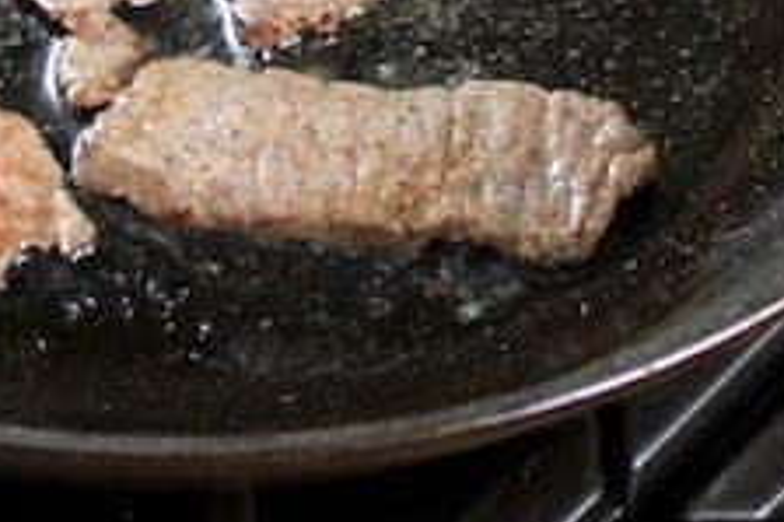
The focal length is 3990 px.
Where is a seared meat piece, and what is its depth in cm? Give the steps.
Position in the image: (369, 155)
Endpoints: (82, 141), (649, 176)
Size in pixels = √((649 − 82)² + (176 − 141)²) = 568 px
Physical size ≈ 8.5 cm
Depth = focal length × physical size ÷ size in pixels = 3990 × 8.5 ÷ 568 = 59.7 cm
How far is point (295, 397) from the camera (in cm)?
57.3
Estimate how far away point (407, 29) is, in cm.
62.3
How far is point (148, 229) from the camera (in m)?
0.60
